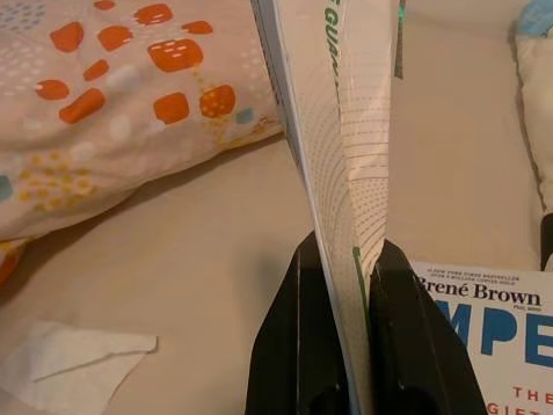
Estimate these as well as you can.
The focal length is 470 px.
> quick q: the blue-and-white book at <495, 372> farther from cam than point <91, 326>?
nope
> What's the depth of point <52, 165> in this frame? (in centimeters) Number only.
38.0
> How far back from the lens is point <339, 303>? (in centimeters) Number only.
7.3
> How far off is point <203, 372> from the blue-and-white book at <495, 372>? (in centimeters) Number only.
21.1
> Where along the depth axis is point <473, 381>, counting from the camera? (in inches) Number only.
2.6
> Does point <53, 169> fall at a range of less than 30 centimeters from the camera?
nope
